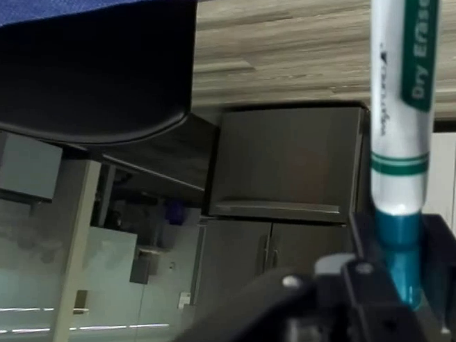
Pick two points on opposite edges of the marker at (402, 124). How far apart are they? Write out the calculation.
Actual size ≈ 1.6 cm
Edges: (371, 124), (431, 124)
Size in pixels = 431 - 371 = 60 px
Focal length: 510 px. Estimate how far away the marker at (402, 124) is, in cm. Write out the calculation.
Depth = focal length × actual size / size in pixels = 510 × 1.6 / 60 = 13.6 cm
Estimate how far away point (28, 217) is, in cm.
466.3
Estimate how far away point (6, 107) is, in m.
0.829
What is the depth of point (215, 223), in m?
3.166
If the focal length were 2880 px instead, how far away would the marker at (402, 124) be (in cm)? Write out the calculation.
Depth = focal length × actual size / size in pixels = 2880 × 1.6 / 60 = 76.8 cm
